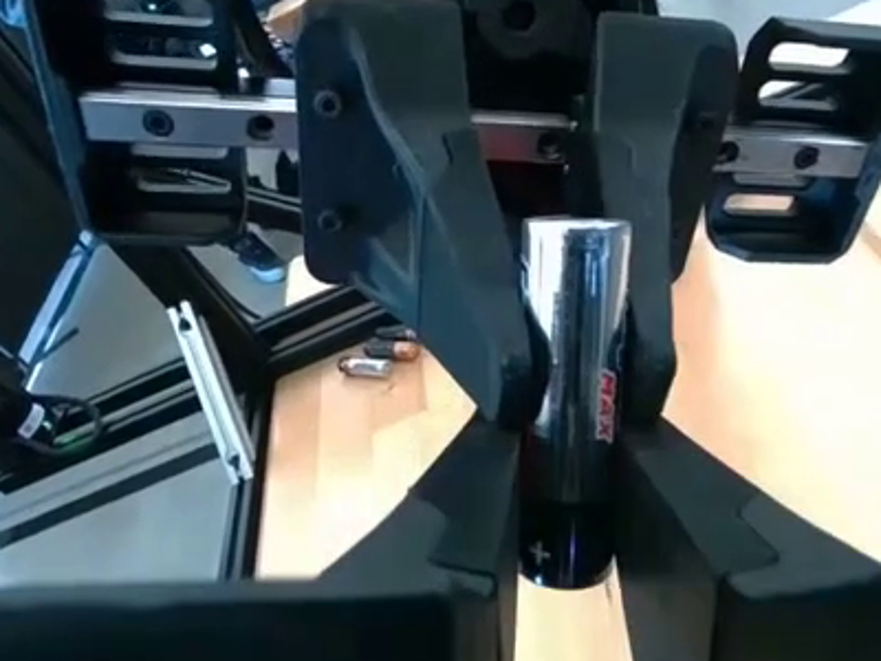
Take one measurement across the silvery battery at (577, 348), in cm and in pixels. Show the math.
Actual size ≈ 3.6 cm
Edges: (577, 219), (577, 503)
Size in pixels = 503 - 219 = 284 px
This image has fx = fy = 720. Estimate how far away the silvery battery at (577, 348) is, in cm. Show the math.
Distance = focal length * actual size / size in pixels = 720 * 3.6 / 284 = 9.1 cm
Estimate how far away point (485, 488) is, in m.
0.074
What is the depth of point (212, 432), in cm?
63.5
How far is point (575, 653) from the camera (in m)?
0.372
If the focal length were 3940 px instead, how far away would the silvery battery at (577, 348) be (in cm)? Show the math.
Distance = focal length * actual size / size in pixels = 3940 * 3.6 / 284 = 49.9 cm
